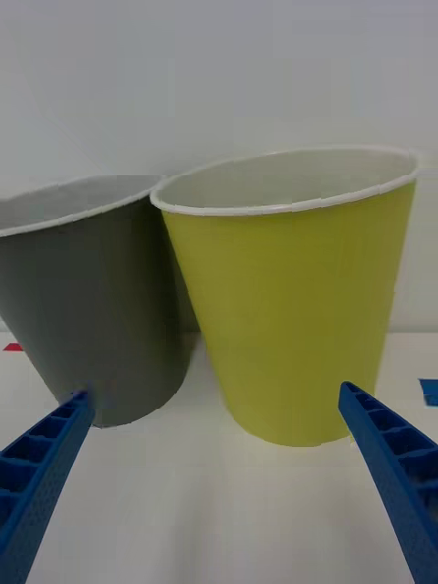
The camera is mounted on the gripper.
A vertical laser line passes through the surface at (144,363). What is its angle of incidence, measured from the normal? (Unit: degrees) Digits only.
85
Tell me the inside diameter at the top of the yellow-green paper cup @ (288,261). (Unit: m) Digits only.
0.181
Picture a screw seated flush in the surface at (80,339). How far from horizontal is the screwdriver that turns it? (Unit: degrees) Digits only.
7
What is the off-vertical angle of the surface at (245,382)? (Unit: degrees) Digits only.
7
